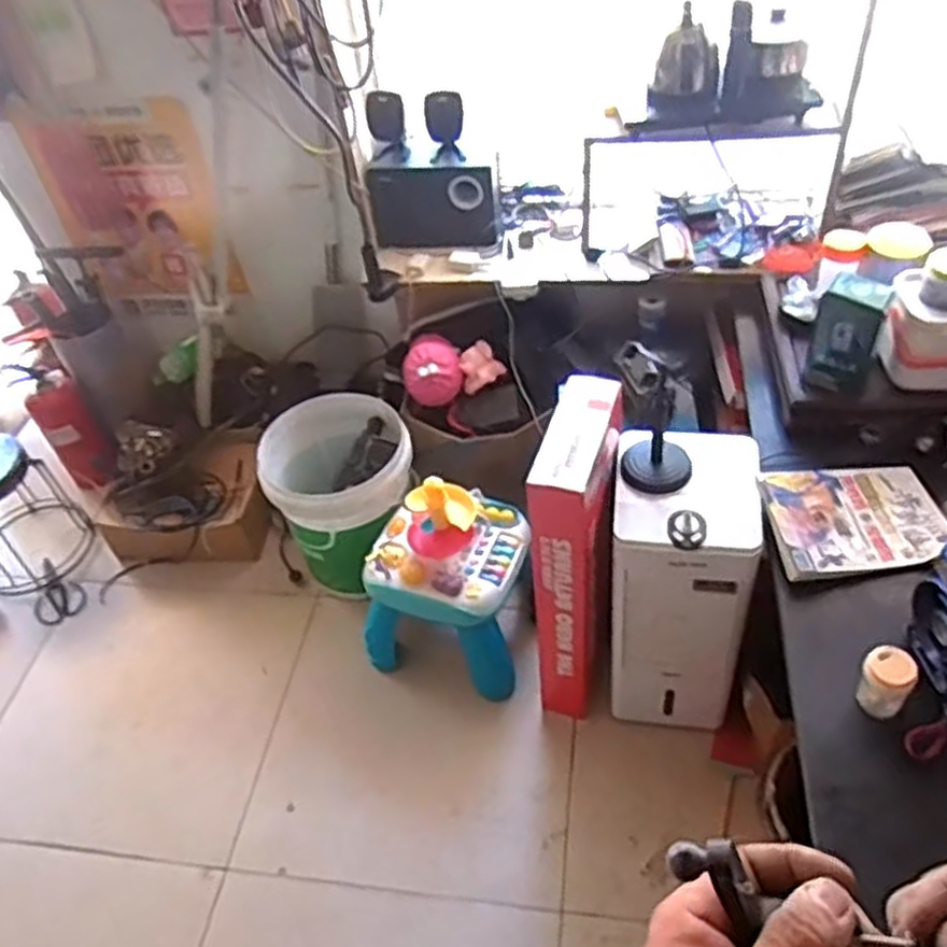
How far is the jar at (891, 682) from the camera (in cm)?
104.6
